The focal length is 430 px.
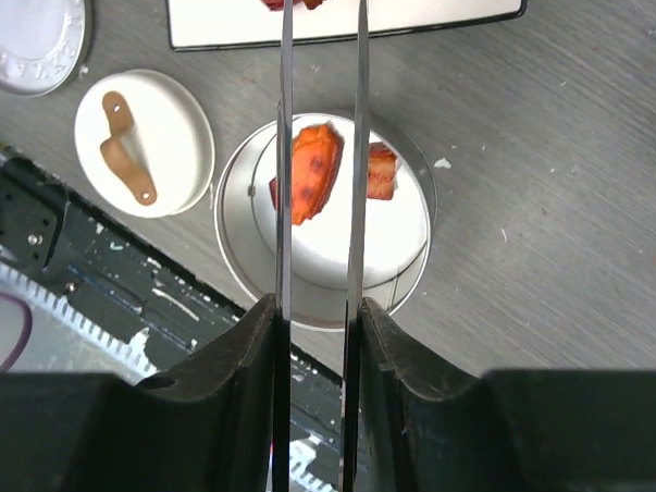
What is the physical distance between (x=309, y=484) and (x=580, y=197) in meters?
0.352

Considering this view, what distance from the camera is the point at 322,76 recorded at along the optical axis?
285mm

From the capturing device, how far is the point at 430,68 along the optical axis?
26.7 centimetres

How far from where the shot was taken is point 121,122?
0.300 m

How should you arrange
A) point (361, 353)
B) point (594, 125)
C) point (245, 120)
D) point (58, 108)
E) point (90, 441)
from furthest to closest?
point (58, 108)
point (245, 120)
point (594, 125)
point (361, 353)
point (90, 441)

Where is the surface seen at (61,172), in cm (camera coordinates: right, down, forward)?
(-22.9, -6.3, 36.2)

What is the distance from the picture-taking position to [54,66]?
1.076 feet

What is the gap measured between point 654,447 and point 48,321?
0.503 m

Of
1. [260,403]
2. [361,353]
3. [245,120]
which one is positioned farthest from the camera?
[245,120]

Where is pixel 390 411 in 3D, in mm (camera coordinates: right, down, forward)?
(9, 24, 62)

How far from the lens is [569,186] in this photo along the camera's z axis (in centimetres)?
27.1

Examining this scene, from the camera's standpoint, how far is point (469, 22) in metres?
0.236

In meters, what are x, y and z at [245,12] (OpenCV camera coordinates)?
(-0.051, -0.144, 0.264)

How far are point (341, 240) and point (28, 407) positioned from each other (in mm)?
290

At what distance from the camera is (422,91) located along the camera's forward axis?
273 mm

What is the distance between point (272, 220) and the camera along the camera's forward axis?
32.6 cm

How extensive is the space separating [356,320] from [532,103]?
0.697 feet

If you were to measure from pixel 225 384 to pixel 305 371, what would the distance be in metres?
0.317

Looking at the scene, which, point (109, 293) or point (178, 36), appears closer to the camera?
point (178, 36)

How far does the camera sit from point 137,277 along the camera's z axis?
38.0 cm

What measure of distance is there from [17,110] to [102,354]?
234 millimetres

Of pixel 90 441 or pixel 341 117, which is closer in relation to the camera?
pixel 90 441

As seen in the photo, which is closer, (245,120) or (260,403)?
(260,403)
